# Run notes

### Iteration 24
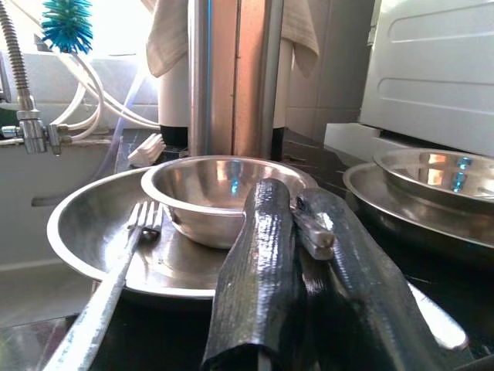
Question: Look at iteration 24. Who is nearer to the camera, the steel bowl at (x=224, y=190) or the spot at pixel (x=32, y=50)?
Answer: steel bowl at (x=224, y=190)

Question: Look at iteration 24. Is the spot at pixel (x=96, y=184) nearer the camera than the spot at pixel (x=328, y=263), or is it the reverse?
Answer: spot at pixel (x=328, y=263)


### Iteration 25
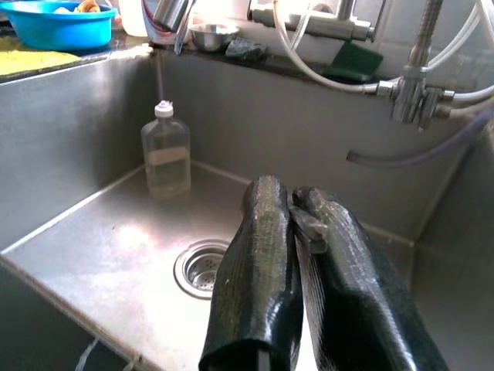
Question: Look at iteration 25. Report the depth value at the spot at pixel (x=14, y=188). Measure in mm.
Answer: 422

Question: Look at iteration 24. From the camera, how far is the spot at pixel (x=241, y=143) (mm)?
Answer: 395

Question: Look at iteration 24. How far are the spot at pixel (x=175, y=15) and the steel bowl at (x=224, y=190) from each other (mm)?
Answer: 293

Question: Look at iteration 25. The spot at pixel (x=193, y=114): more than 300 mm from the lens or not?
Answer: yes

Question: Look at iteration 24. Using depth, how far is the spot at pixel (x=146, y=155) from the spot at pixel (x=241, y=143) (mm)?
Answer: 118

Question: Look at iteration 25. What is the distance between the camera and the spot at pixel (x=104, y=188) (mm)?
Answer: 558

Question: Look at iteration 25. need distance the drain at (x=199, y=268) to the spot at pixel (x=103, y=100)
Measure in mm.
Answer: 308

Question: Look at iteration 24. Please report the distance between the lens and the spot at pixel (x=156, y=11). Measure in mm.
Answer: 414

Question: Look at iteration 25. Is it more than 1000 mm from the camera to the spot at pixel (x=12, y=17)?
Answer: no

